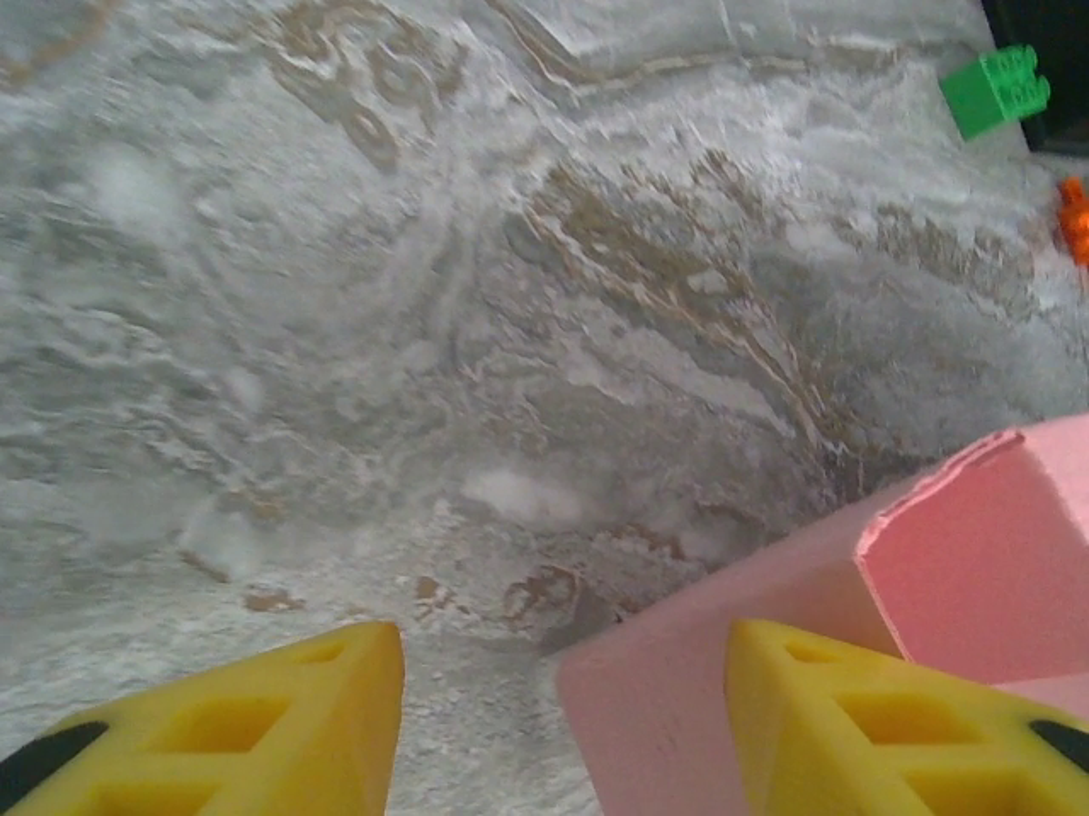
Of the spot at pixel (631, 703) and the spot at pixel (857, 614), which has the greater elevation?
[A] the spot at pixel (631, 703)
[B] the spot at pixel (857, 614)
B

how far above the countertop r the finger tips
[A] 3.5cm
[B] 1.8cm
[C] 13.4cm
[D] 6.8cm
D

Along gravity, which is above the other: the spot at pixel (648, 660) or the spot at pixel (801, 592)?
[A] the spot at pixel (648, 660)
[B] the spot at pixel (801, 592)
B

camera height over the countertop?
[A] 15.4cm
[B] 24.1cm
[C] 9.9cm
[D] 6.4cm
A

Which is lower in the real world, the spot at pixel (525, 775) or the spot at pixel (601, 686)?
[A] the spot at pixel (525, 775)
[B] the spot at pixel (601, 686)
A

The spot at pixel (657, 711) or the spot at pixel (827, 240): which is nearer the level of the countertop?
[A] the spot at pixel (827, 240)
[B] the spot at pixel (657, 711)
A

